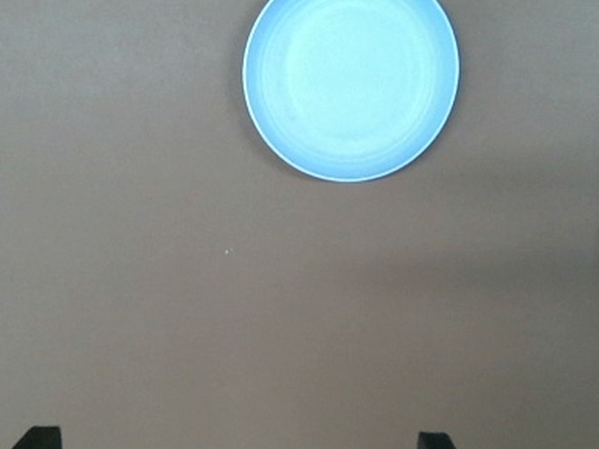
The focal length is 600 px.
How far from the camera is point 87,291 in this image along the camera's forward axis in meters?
0.640

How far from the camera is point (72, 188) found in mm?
617

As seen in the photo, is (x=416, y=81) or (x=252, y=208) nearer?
(x=416, y=81)

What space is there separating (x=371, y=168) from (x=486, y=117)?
0.122 metres

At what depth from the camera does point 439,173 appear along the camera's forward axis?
604mm

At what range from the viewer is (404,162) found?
22.83 inches

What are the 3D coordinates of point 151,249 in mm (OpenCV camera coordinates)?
(-156, 26, 628)

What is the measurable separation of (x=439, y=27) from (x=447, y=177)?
0.471 ft

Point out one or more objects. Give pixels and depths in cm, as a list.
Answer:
- blue plate [351,69]: 57.8 cm

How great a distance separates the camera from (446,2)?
1.872 feet

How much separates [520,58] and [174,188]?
1.181ft

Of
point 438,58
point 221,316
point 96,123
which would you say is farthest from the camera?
point 221,316

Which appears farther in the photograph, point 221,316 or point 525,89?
point 221,316

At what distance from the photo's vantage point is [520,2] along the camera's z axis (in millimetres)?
569

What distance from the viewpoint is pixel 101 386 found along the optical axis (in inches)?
26.10

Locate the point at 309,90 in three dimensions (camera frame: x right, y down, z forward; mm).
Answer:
(9, -128, 583)

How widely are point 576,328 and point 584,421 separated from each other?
0.110 m

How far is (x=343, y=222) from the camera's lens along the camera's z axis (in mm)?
617
